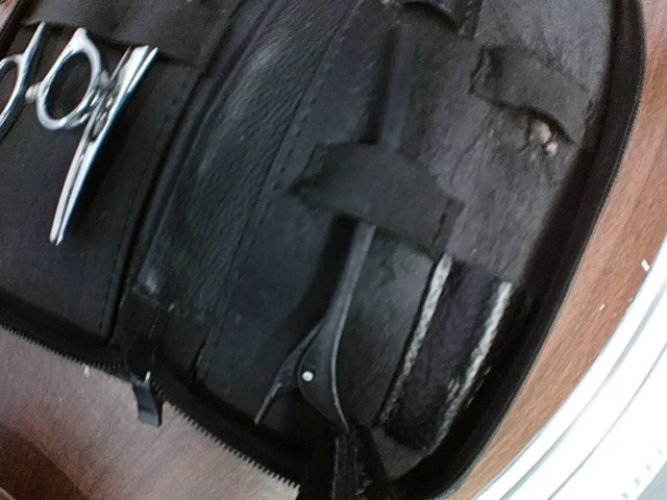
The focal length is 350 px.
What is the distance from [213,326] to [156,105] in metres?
0.07

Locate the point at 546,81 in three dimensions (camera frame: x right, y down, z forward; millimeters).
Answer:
(62, -55, 85)

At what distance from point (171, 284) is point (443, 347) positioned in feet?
0.26

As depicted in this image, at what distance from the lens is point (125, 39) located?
0.249 ft

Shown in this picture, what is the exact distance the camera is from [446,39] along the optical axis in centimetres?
8.8

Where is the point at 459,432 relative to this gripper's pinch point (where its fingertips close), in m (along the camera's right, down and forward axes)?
(0.034, -0.001, 0.000)

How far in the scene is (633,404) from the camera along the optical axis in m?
0.12

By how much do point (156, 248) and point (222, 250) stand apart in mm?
20

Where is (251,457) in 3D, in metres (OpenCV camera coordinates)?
(-0.027, 0.058, 0.090)

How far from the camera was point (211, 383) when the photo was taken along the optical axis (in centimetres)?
9.4

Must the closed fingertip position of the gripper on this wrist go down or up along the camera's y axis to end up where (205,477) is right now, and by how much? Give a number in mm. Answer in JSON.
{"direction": "down", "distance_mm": 28}

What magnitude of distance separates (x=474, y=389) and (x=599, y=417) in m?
0.09

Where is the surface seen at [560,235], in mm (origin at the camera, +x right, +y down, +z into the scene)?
(66, -8, 93)

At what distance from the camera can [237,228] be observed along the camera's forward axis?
0.09m

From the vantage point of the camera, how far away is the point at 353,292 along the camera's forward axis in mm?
93

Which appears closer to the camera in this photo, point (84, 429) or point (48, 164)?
point (48, 164)

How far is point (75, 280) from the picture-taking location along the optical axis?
3.40 inches

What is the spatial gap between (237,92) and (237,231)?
0.04m

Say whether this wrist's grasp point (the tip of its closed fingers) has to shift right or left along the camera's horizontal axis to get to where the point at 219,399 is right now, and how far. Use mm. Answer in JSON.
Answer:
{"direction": "left", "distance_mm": 38}

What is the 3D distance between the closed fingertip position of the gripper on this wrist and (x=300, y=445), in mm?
15

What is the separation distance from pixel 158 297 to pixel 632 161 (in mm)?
183

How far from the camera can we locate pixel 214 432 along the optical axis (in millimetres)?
91

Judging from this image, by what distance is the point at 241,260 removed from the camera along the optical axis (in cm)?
9.2

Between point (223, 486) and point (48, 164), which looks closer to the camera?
point (48, 164)
